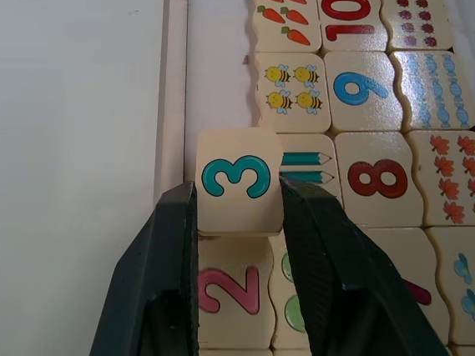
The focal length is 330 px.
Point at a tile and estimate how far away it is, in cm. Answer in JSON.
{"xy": [364, 103], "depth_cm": 12.8}
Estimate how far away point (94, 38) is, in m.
0.147
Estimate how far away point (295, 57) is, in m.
0.135
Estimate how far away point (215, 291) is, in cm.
10.8
